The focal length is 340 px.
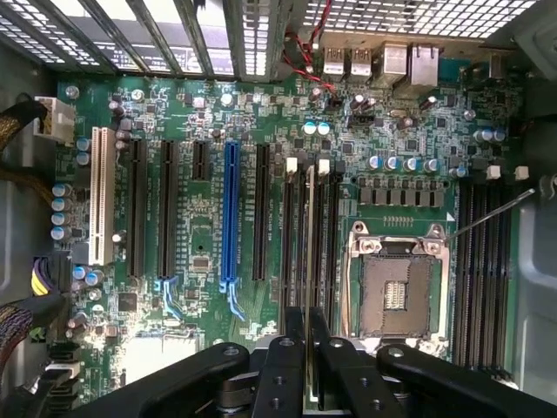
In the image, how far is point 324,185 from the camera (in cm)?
23.1

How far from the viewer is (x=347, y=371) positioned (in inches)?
3.50

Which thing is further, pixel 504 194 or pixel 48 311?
pixel 504 194

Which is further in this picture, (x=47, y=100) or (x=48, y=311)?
(x=47, y=100)

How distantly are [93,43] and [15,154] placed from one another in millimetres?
81

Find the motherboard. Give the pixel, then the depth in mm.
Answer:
(210,114), 230 mm

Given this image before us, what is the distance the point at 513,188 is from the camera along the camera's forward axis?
23.9cm

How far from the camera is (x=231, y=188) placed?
0.733 ft

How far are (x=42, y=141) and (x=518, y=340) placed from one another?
0.351 meters

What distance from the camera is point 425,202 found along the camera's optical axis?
23.4 centimetres

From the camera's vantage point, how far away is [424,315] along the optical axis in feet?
0.790

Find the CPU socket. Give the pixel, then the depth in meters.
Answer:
[396,288], 0.239 meters

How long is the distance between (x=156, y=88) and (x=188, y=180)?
0.065 metres

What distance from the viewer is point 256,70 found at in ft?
0.692

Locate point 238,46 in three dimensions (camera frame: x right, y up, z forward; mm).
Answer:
(-21, 88, 179)

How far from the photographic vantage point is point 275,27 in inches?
6.28

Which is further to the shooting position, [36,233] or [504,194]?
[504,194]

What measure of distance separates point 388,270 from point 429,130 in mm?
103

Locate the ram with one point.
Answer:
(311,252)

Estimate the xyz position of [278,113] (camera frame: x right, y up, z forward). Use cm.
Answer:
(0.1, 6.8, 23.3)
